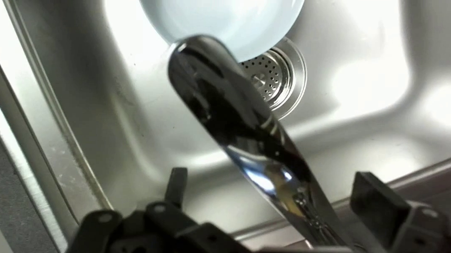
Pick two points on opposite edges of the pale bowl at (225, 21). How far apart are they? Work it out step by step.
True size ≈ 15.5 cm
Opposite edges: (156, 31), (288, 31)
Size in the image = 288 − 156 = 132 px
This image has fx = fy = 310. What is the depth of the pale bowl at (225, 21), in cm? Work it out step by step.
Distance = focal length × true size / size in the image = 310 × 15.5 / 132 = 36.4 cm
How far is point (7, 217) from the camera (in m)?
1.172
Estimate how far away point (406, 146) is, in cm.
40.2
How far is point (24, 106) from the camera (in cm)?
25.0
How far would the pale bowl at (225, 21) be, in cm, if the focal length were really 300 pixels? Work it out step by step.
Distance = focal length × true size / size in the image = 300 × 15.5 / 132 = 35.2 cm
